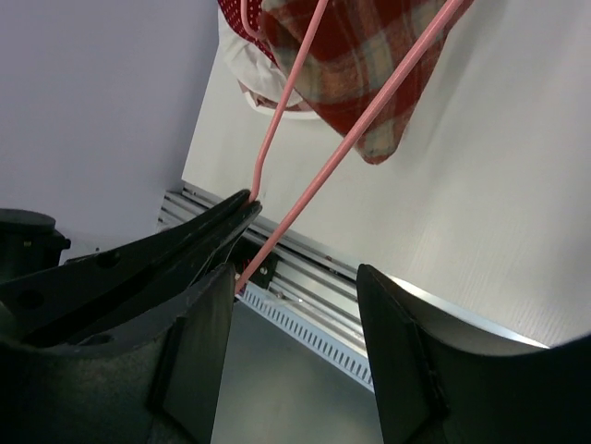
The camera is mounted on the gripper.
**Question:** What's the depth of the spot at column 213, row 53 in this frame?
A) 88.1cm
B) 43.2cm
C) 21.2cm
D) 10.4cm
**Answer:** A

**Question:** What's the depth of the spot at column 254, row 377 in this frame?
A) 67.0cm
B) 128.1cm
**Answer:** A

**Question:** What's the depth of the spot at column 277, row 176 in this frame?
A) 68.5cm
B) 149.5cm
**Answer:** A

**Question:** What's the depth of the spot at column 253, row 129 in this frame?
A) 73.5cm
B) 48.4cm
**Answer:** A

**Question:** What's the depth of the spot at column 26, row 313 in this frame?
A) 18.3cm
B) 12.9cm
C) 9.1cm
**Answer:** B

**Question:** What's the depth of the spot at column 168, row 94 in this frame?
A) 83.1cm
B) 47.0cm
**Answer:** A

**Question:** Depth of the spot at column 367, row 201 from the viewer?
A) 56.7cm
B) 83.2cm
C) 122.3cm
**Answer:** A

